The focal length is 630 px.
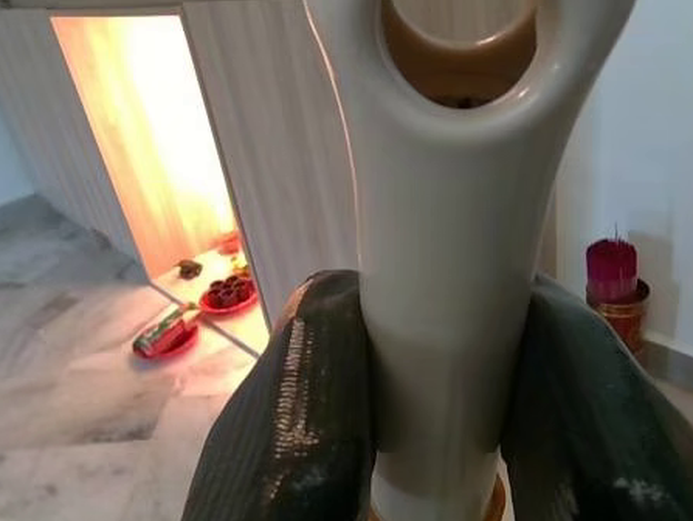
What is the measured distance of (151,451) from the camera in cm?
117.0

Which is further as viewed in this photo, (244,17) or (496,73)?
(244,17)

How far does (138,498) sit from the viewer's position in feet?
3.538

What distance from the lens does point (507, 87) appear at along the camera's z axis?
0.211ft

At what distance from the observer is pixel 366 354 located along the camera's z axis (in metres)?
0.075

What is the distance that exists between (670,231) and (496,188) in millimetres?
1022

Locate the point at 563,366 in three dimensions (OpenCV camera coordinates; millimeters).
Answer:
(24, 12, 68)

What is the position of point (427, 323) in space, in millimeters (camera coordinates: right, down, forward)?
(9, 7, 71)

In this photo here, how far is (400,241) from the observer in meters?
0.068

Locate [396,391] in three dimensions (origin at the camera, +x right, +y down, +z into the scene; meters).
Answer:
(0.006, 0.016, 0.079)

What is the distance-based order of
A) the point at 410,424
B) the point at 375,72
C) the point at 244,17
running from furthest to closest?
1. the point at 244,17
2. the point at 410,424
3. the point at 375,72

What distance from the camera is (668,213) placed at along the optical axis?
94.2 cm

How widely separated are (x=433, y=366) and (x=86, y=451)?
127.5 centimetres

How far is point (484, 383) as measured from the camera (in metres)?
0.077

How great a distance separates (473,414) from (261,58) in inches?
32.19

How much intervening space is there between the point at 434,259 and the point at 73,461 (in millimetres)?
1283

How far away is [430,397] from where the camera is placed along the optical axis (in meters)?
0.078

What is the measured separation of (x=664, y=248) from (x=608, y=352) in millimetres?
1025

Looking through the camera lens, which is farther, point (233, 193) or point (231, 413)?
point (233, 193)

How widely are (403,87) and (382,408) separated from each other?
4.2 centimetres

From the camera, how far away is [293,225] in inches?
38.29

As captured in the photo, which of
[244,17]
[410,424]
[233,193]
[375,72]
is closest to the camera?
[375,72]

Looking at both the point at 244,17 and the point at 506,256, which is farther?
the point at 244,17
